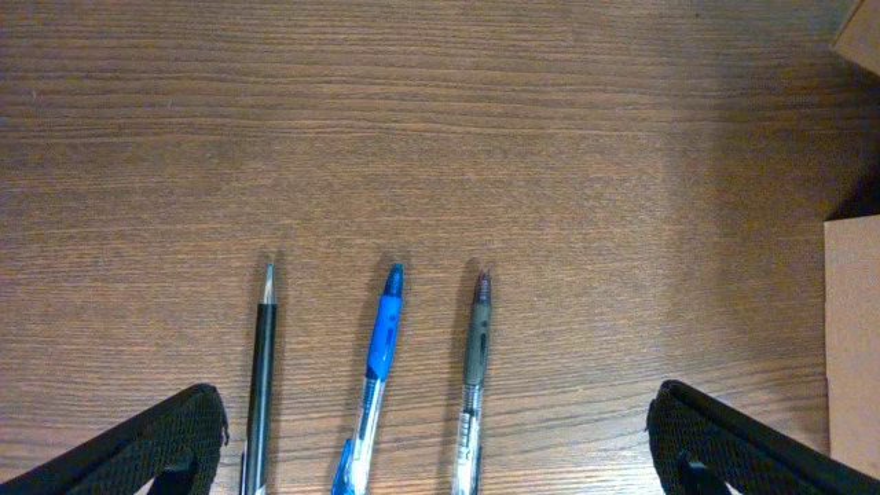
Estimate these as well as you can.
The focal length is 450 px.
Relative to the jaws, the side-to-side position of the blue pen at x=352, y=473 is 4 centimetres left.
To be level with the grey pen at x=469, y=453, the gripper must still advance 8 centimetres.
In the gripper frame, the vertical correction needed to align with the grey pen at x=469, y=453 is 12 centimetres down.
In the camera picture, the vertical way to aim at the blue pen at x=352, y=473 is down.
The z-distance from the camera to the blue pen at x=352, y=473 is 22 centimetres.
In the photo, the grey pen at x=469, y=453 is found to the right of the gripper.
